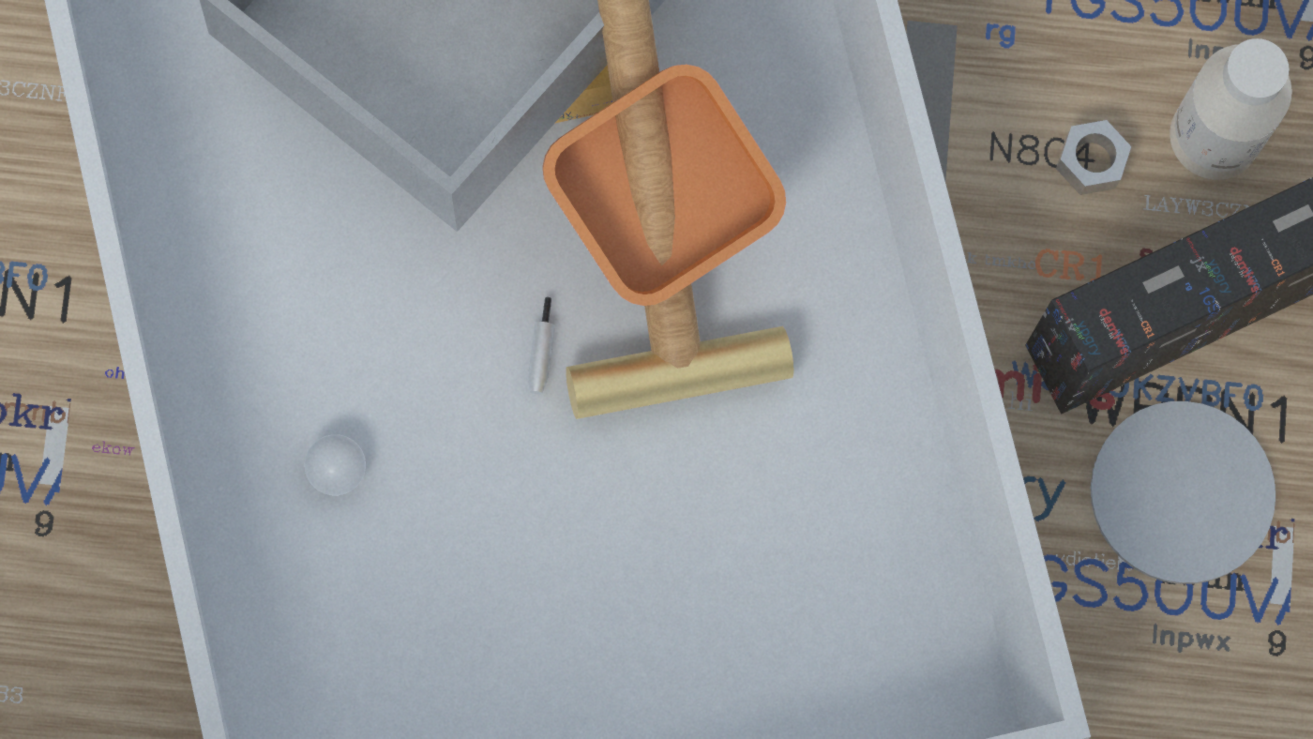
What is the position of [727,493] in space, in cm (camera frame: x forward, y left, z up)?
(207.4, -3.5, -6.2)

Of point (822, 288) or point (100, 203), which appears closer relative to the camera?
point (100, 203)

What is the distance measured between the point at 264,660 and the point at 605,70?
0.34 meters

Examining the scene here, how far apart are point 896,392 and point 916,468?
40 millimetres

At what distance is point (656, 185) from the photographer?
6.684 ft

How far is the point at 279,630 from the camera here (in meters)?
2.05

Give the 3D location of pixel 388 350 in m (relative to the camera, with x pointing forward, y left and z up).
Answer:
(2.082, 0.134, 0.010)

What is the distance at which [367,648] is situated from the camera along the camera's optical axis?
6.712ft

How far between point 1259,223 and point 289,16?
1.611 ft

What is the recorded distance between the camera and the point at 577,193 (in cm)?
204.2

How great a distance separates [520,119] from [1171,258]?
0.32 m

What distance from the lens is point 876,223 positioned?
2111mm

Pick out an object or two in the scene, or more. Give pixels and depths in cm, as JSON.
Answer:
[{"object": "tray", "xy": [705, 188], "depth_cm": 204.4}, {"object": "hammer", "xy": [654, 203], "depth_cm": 203.9}]

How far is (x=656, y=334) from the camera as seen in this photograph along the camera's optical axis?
2.06 meters

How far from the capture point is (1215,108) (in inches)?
80.63

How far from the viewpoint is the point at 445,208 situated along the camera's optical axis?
2.03 meters
